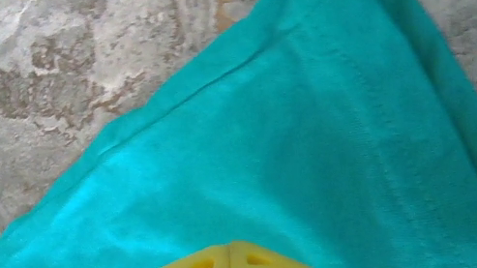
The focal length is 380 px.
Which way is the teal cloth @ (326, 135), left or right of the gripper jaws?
Right
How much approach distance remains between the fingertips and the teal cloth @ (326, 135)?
About 2.0 cm
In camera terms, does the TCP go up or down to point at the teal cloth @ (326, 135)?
Up
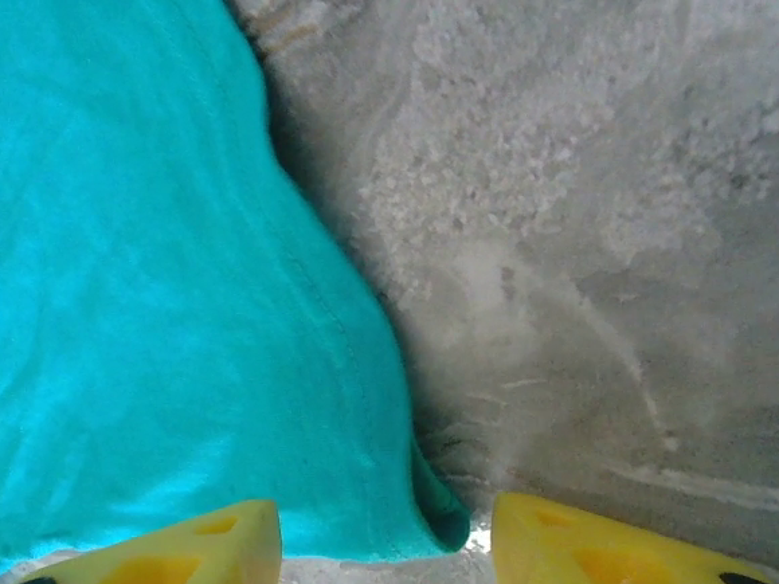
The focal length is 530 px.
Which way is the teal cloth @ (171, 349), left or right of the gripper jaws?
Left
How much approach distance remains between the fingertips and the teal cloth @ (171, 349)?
About 5.8 cm
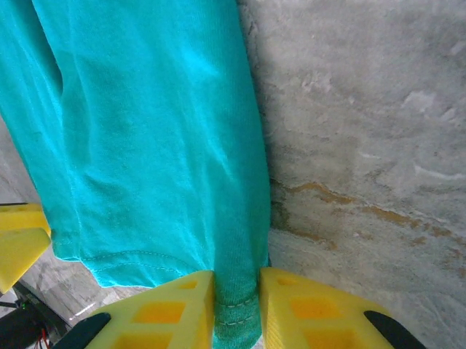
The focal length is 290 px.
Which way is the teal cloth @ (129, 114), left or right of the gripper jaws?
Left
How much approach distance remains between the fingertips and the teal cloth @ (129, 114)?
About 4.4 cm
